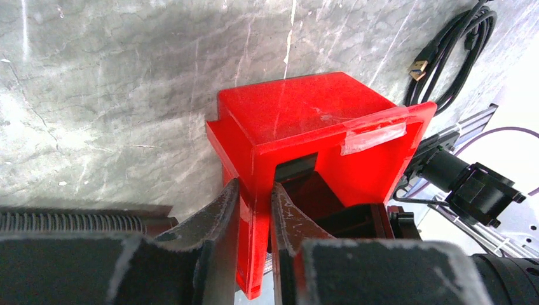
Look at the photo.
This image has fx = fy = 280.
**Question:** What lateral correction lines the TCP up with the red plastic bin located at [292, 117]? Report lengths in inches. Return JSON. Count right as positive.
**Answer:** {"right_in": 0.8}

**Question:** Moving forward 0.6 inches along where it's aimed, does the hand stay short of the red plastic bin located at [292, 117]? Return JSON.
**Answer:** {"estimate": true}

